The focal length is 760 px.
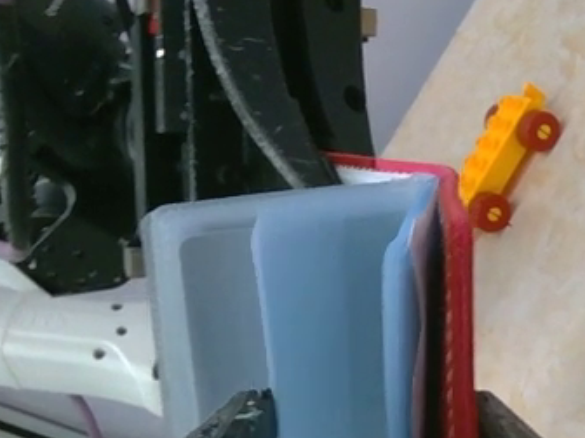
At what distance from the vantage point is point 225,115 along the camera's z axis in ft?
0.76

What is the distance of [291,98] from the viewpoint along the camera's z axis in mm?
219

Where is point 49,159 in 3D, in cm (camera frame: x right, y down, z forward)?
(-9.7, -2.3, 32.2)

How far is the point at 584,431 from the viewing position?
1.185ft

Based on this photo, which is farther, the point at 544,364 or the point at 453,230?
the point at 544,364

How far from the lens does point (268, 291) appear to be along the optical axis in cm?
15.5

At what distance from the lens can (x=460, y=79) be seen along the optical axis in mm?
674

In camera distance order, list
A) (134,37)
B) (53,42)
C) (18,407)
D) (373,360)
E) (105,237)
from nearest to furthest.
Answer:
1. (373,360)
2. (134,37)
3. (53,42)
4. (105,237)
5. (18,407)

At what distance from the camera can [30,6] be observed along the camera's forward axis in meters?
0.28

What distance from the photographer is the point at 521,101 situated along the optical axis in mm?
513

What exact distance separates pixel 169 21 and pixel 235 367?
115mm

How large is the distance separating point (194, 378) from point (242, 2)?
0.12m

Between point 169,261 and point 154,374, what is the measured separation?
1.020 feet

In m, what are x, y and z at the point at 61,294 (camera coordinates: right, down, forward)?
(-0.112, 0.038, 0.385)

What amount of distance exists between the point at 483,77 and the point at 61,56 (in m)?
0.43

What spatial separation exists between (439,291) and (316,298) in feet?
0.13

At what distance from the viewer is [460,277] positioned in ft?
0.40

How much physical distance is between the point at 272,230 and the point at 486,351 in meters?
0.34

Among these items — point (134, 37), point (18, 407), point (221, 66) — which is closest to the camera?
point (221, 66)

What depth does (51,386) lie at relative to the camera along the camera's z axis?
1.608 ft

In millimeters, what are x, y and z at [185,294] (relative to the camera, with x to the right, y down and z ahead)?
(-22, 16, 164)

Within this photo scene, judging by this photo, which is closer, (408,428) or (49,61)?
(408,428)
